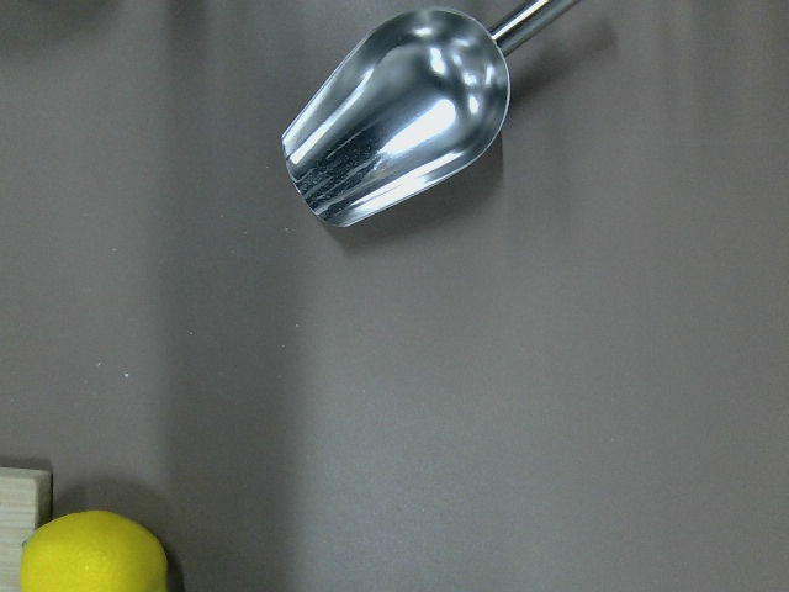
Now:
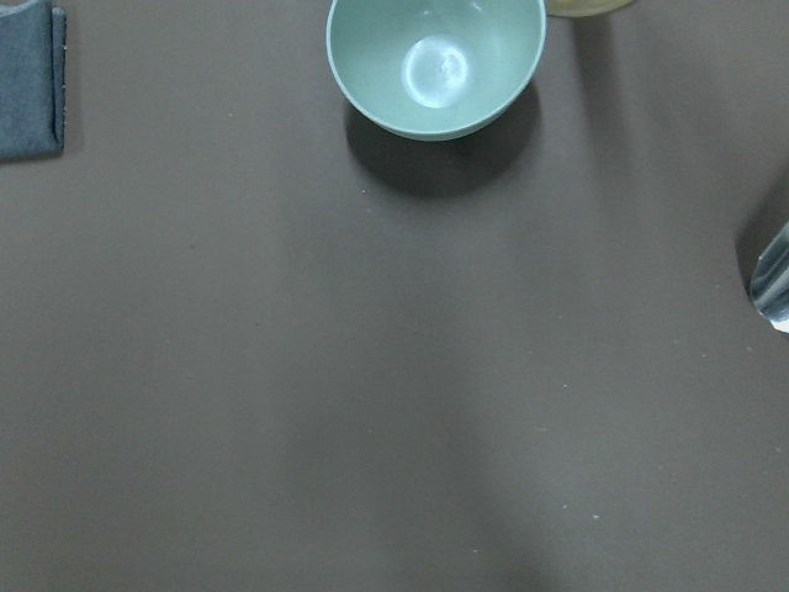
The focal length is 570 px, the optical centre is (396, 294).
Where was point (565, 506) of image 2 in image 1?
[101, 362]
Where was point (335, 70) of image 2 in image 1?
out of view
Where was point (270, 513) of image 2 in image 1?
out of view
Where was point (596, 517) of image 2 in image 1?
[128, 374]
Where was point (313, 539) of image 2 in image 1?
out of view
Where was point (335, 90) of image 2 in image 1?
out of view
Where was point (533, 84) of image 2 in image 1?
out of view
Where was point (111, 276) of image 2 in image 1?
out of view
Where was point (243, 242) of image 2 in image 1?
out of view
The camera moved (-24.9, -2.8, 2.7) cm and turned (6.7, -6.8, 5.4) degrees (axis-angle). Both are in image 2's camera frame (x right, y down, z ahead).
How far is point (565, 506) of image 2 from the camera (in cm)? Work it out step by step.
Match in image 1: (101, 362)
Lens distortion: small
Corrected for the turn = (101, 362) rotated by (-6.7, 6.8, -5.4) degrees = (187, 449)
Shift in x = 187 - 565 = -378 px
Pixels from centre = 187 - 396 = -209 px
Depth = (focal length * move right - pixels from centre * move ahead) / shift = (570 * (-24.9) - (-209) * 2.7) / (-378) = (-14193 - (-564.3)) / (-378) = -13628.7 / (-378) = 36.1 cm
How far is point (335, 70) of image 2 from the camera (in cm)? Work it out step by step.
Match in image 1: out of view, so can't triangulate
Depth ~ 35.1 cm
